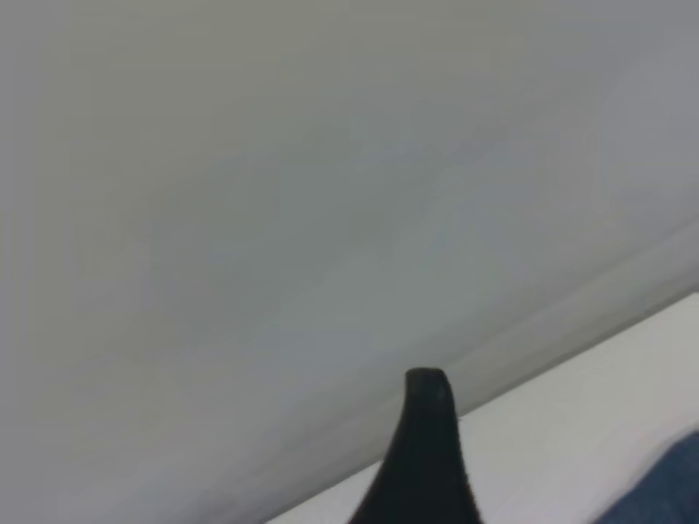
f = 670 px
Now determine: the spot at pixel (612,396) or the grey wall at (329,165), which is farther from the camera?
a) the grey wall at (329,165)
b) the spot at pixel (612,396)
b) the spot at pixel (612,396)
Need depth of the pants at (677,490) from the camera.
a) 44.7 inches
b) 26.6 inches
b) 26.6 inches
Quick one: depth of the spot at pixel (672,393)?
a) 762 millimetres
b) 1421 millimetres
a) 762 millimetres
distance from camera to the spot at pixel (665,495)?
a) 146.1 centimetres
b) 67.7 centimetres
b) 67.7 centimetres
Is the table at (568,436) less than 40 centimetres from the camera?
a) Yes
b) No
b) No
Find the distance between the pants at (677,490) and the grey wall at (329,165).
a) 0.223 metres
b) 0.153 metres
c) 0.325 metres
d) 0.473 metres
d) 0.473 metres
